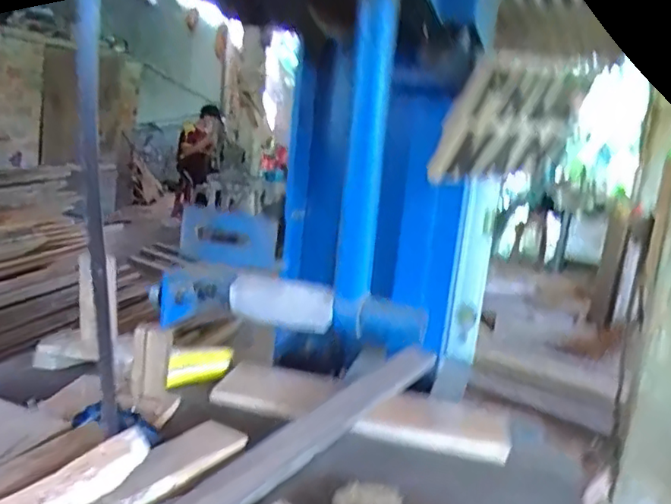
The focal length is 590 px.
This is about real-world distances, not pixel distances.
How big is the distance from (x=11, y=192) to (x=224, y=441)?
5.104ft

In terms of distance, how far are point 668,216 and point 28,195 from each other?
6.167ft

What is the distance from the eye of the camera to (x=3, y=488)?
1.723 ft

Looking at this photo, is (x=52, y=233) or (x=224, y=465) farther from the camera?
(x=52, y=233)

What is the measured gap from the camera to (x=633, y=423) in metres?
1.140

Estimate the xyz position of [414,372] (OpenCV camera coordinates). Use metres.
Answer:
(0.116, 0.176, 0.864)

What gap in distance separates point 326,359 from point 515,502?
0.447 metres

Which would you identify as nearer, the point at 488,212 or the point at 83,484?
the point at 83,484

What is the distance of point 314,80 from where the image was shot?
905 millimetres

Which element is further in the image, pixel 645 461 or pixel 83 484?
pixel 645 461

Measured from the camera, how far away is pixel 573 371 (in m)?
2.650

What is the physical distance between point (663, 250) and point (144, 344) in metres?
0.913

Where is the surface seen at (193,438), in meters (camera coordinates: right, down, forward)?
(-0.158, 0.206, 0.654)

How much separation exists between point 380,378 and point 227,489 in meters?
0.315

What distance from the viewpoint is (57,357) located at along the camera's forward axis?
85.6 cm

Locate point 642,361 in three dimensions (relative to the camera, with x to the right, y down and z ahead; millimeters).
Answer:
(589, 211, 1133)

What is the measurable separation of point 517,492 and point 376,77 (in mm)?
516

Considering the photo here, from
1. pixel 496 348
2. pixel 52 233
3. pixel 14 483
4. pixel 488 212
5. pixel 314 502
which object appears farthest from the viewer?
pixel 496 348

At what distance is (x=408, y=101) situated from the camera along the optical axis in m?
0.702

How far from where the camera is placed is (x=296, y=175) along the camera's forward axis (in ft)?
3.450

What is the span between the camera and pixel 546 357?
8.845 ft

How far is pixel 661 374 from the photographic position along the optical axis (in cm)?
108.7

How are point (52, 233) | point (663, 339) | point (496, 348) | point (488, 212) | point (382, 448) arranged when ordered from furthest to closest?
point (496, 348) > point (52, 233) > point (663, 339) > point (488, 212) > point (382, 448)
